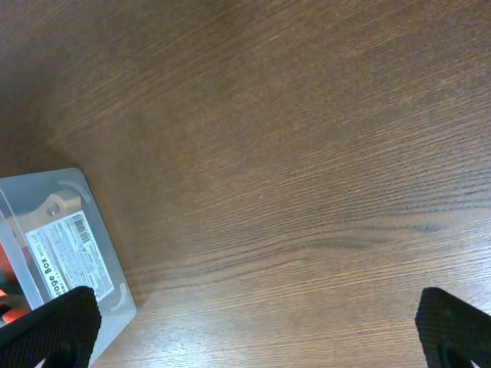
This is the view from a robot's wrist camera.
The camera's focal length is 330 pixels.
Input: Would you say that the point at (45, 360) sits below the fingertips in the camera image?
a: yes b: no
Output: a
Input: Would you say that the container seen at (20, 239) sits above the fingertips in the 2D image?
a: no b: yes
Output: b
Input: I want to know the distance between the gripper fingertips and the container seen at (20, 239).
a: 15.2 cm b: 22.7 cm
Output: b
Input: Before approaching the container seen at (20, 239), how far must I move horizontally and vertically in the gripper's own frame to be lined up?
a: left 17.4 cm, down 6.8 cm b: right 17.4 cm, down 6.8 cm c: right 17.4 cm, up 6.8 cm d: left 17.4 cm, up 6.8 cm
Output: a
